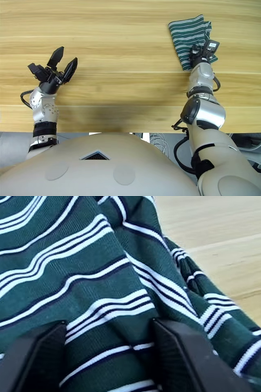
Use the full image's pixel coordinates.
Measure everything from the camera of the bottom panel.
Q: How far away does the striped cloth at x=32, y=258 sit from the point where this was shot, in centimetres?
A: ~11.9 cm.
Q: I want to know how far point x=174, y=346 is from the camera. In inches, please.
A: ~2.8 in.
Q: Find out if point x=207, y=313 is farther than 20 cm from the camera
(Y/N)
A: N.
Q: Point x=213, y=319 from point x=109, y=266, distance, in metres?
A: ~0.055 m.
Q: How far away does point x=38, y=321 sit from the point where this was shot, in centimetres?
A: ~10.3 cm.
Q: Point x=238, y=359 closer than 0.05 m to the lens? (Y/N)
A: N.
